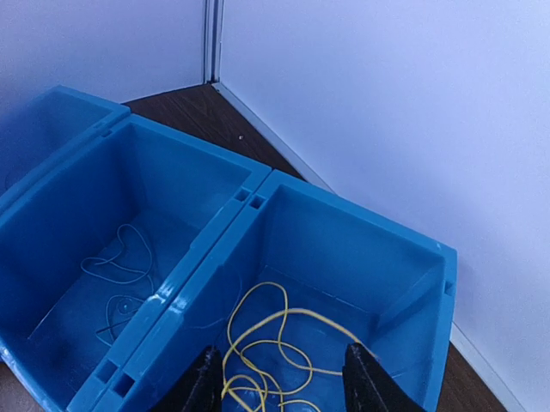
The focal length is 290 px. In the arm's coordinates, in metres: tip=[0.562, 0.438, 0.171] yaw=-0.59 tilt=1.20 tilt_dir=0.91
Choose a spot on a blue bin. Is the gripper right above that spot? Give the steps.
Blue bin: at (148, 176)
Where the gripper would land: (255, 400)
Offset right in the picture ≈ -0.120 m
Offset up in the picture ≈ 0.187 m
Picture right, in the arm's axes = (cos(yaw), sin(yaw)) = (cos(-0.59), sin(-0.59)) = (0.831, -0.556)
Picture up, in the arm's axes = (-sin(yaw), cos(yaw)) = (0.556, 0.831)
Move = offset right × picture right + offset up × picture up = -0.120 × (0.831, -0.556) + 0.187 × (0.556, 0.831) = (0.004, 0.222) m
New position = tip + move = (0.562, 0.438) + (0.004, 0.222) = (0.566, 0.660) m
Distance to move = √(0.004² + 0.222²) = 0.222 m
Lined up (within 0.02 m)? 0.222 ≥ 0.02, so no
